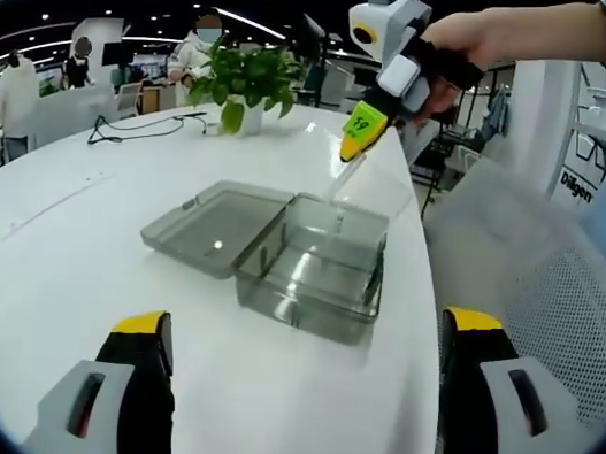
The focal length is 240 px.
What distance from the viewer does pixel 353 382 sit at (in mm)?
157

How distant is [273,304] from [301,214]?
150 mm

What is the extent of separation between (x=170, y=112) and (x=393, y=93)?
121.5 centimetres

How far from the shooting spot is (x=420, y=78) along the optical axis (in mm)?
155

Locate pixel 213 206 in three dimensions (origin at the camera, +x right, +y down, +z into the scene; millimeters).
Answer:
(-114, -25, 293)

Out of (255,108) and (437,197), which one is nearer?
(255,108)

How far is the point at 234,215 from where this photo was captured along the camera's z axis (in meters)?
0.281

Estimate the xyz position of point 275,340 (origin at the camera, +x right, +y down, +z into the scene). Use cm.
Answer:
(-2.2, 9.3, 18.2)

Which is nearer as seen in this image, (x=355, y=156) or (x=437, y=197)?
(x=355, y=156)

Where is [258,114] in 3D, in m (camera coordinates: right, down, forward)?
(-0.140, -0.346, 0.684)

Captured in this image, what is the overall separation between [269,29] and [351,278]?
5.716 m

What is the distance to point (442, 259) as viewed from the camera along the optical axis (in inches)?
12.06

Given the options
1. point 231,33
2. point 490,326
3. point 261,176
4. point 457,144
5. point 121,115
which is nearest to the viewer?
point 490,326

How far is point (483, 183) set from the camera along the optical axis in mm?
291

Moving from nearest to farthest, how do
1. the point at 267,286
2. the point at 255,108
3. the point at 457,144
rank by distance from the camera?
1. the point at 267,286
2. the point at 255,108
3. the point at 457,144

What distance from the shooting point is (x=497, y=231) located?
0.788 feet

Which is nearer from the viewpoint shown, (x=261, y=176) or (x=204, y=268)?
(x=204, y=268)

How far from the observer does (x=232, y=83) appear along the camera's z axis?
1.849 feet

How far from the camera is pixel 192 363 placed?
14.8 cm

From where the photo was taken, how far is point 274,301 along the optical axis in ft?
0.607

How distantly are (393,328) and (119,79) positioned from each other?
398.8cm

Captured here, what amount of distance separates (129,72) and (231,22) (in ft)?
8.984

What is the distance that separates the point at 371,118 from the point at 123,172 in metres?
0.466
